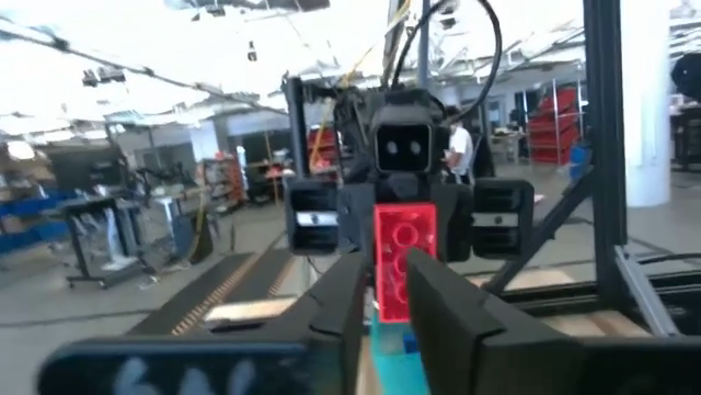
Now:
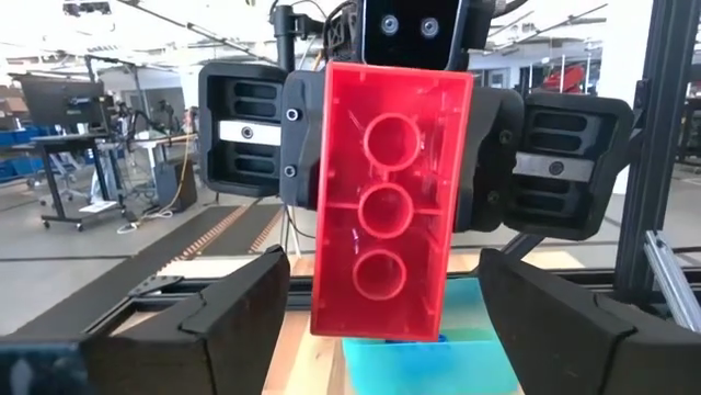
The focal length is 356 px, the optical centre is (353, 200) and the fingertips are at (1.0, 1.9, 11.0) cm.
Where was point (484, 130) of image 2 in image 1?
[450, 211]
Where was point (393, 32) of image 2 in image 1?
[395, 151]
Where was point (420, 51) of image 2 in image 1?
[411, 162]
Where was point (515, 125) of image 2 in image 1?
[469, 202]
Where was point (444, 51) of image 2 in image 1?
[425, 160]
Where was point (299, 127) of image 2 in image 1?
[350, 217]
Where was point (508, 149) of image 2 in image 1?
[467, 216]
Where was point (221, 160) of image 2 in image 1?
[299, 238]
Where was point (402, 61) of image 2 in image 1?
[402, 168]
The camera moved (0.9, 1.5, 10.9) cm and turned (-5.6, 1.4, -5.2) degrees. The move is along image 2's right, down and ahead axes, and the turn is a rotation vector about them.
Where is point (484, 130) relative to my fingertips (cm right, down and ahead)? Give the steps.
Same point in image 1: (450, 211)
Lens distortion: small
With the camera's turn undone = (450, 211) rotated by (5.6, -1.4, 5.2) degrees = (441, 185)
Shift in y = 185 − 130 = 55 px
Pixels from centre = 185 − 200 = -15 px
Depth = (focal length × move down − pixels from centre × move ahead) / shift = (356 × 1.5 − (-15) × 10.9) / 55 = (534 − (-163.5)) / 55 = 697.5 / 55 = 12.7 cm
Right of the camera = (x − centre x) × depth / focal length = (484 − 353) × 12.7 / 356 = 4.7 cm
Down from the camera = (y − centre y) × depth / focal length = (130 − 200) × 12.7 / 356 = -2.5 cm
From the fingertips = (right, down, depth) − fingertips = (4.7, -2.5, 12.7) − (1.0, 1.9, 11.0) = (3.7, -4.4, 1.7) cm
If I closed now, would that point be between the fingertips? no
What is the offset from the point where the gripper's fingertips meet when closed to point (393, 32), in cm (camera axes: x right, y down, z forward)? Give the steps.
Same point in image 1: (395, 151)
Lens distortion: small
With the camera's turn undone = (395, 151) rotated by (5.6, -1.4, 5.2) degrees = (393, 119)
Shift in y = 119 − 32 = 87 px
Pixels from centre = 119 − 200 = -81 px
Depth = (focal length × move down − pixels from centre × move ahead) / shift = (356 × 1.5 − (-81) × 10.9) / 87 = (534 − (-882.9)) / 87 = 1416.9 / 87 = 16.3 cm
Right of the camera = (x − centre x) × depth / focal length = (393 − 353) × 16.3 / 356 = 1.8 cm
Down from the camera = (y − centre y) × depth / focal length = (32 − 200) × 16.3 / 356 = -7.7 cm
From the fingertips = (right, down, depth) − fingertips = (1.8, -7.7, 16.3) − (1.0, 1.9, 11.0) = (0.8, -9.6, 5.3) cm
If I closed now, would that point be between the fingertips? no
